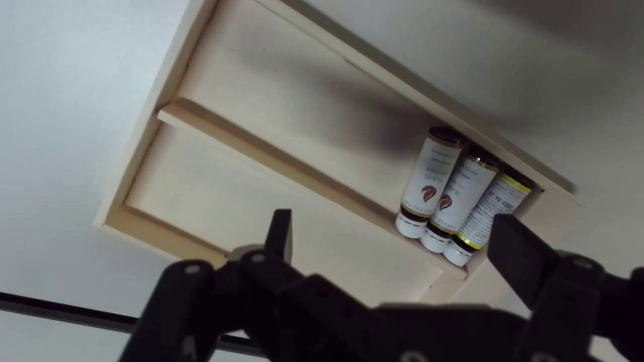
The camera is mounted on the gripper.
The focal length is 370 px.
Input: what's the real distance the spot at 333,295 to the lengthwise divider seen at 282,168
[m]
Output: ~0.164 metres
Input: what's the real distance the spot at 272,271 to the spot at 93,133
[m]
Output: ~0.194 metres
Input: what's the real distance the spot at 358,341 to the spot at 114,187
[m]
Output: ~0.214 metres
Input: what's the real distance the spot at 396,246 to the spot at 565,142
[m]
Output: ~0.138 metres
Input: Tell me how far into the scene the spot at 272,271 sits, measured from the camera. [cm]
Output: ~10.8 centimetres
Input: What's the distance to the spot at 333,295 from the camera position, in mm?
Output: ~91 millimetres
